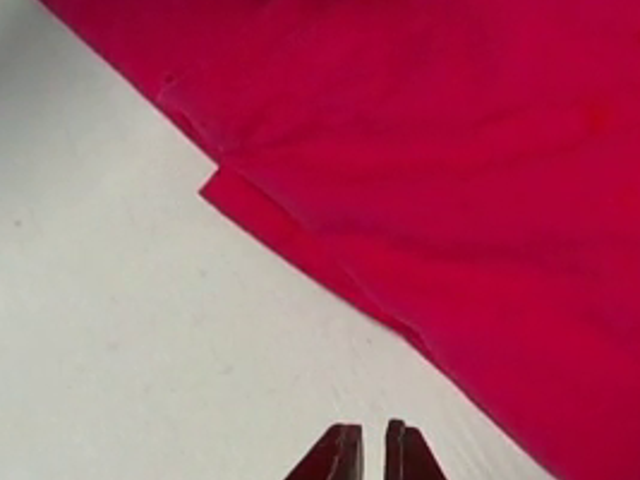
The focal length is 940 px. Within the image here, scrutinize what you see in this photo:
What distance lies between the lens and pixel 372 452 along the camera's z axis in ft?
1.056

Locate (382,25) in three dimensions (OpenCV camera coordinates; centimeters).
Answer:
(2.3, -7.7, 35.1)

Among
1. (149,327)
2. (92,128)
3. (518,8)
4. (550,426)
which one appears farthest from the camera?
(92,128)

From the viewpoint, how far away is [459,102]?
0.322 metres

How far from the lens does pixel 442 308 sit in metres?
0.306

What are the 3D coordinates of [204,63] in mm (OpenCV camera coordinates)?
(-45, -70, 394)

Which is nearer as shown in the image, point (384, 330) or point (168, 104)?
point (384, 330)

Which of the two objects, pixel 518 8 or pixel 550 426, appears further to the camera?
pixel 518 8

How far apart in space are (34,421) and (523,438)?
216 millimetres

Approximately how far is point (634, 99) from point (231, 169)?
156 millimetres

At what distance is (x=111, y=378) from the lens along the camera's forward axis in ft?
1.263

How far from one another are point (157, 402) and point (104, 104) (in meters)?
0.135

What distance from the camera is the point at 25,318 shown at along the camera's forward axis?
1.364ft

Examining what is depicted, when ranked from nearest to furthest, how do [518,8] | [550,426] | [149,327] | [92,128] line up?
[550,426]
[518,8]
[149,327]
[92,128]

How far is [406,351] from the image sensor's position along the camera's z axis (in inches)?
12.85

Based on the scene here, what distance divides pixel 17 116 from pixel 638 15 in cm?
28.2

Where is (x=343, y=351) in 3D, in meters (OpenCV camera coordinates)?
(0.009, 0.040, 0.338)

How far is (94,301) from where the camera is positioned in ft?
1.311

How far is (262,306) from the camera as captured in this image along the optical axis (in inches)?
14.17

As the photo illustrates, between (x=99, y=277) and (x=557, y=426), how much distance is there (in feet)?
0.687

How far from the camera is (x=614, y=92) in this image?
0.967ft

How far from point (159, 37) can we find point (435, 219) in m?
0.161

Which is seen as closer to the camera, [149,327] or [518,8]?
[518,8]
